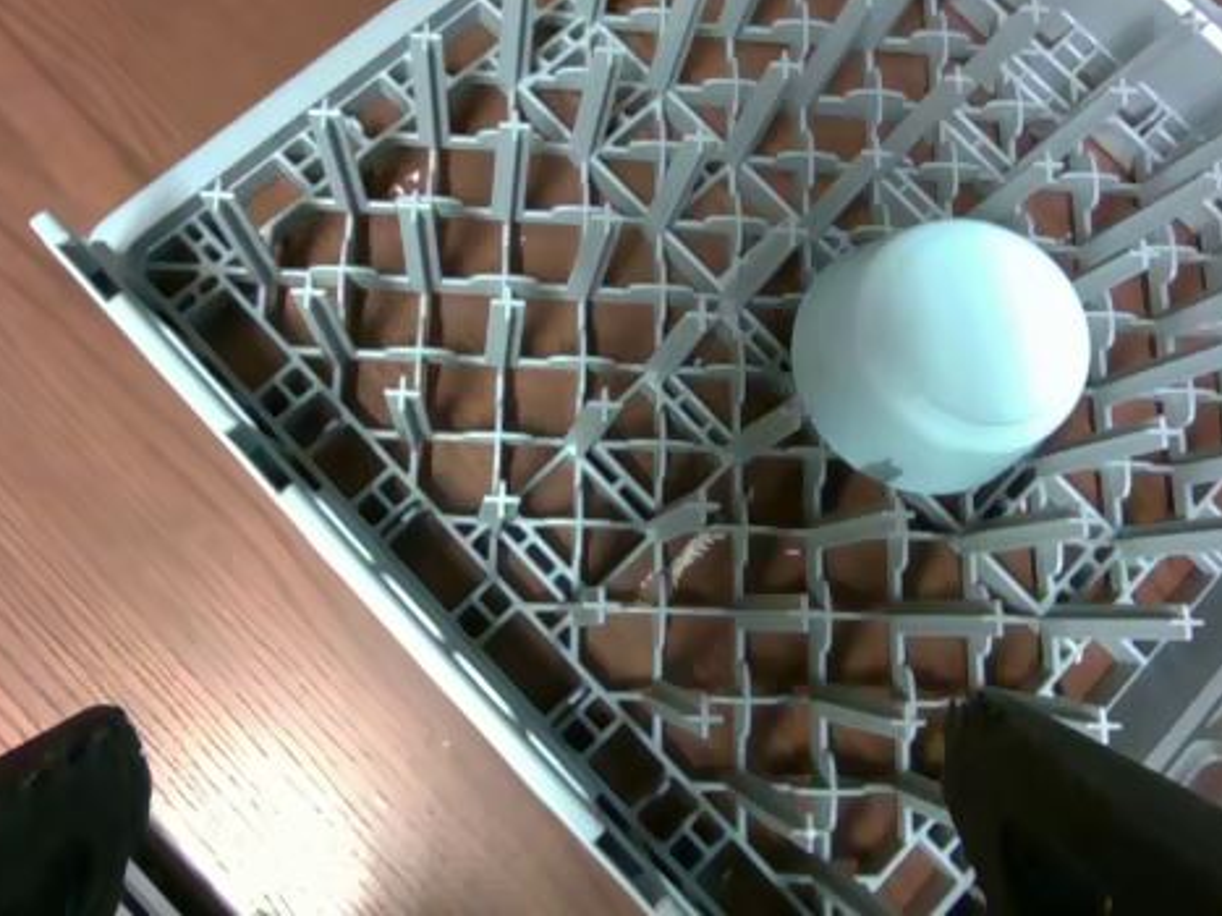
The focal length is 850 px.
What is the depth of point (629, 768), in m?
0.37
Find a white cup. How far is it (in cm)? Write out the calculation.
Location: (940, 331)
Edges: (884, 240), (999, 469)
Size in pixels = √((999 - 884)² + (469 - 240)²) = 256 px
Actual size ≈ 10.1 cm
Distance = focal length · actual size / size in pixels = 850 · 10.1 / 256 = 33.5 cm
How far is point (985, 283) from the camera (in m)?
0.33
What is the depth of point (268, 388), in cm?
38.5
